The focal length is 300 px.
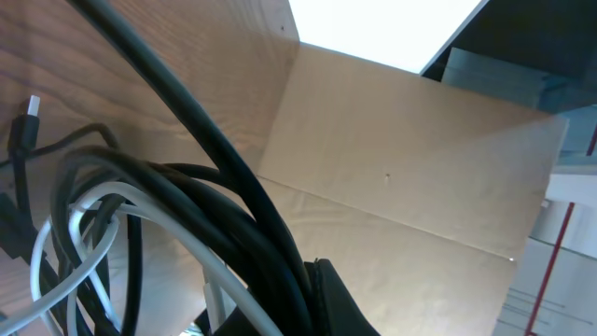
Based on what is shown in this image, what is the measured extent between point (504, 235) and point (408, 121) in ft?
1.342

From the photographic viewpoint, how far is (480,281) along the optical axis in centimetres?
83.9

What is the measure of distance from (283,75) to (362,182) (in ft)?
1.226

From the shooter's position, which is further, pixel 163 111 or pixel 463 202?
pixel 463 202

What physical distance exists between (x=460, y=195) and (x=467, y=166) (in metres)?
0.083

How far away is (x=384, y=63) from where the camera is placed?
2.818 feet

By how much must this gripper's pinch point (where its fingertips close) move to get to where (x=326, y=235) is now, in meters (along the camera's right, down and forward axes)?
(0.075, 0.163, 0.795)

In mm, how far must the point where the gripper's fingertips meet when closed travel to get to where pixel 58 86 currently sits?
243

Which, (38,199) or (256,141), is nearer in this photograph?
(38,199)

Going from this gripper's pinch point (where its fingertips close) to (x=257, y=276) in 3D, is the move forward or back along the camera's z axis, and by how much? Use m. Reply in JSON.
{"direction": "back", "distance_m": 0.022}

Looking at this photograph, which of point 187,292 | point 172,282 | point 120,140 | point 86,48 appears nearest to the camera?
point 86,48

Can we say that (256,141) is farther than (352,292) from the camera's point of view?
No

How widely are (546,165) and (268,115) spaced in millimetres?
758

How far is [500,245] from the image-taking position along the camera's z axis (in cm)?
82.9

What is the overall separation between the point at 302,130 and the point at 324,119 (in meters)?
0.070

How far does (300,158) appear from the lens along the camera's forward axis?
89.4 cm

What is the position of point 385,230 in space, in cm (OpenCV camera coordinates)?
(24.3, 17.7, 87.0)

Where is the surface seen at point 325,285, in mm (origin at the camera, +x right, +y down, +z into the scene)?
(6, 29, 75)

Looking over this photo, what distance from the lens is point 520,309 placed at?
255.3 cm

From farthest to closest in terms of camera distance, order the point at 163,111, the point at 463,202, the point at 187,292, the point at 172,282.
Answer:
the point at 463,202 → the point at 187,292 → the point at 172,282 → the point at 163,111

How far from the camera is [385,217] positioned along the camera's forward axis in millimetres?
869

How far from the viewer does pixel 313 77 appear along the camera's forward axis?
0.878 m

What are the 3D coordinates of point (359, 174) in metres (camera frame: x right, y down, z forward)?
(0.169, 0.016, 0.875)

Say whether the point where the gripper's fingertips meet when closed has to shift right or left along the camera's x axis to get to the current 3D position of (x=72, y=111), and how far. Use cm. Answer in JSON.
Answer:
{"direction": "left", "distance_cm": 18.4}

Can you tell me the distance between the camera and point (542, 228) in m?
2.621

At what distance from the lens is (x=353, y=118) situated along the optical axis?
871mm

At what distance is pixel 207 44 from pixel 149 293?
38.9 centimetres
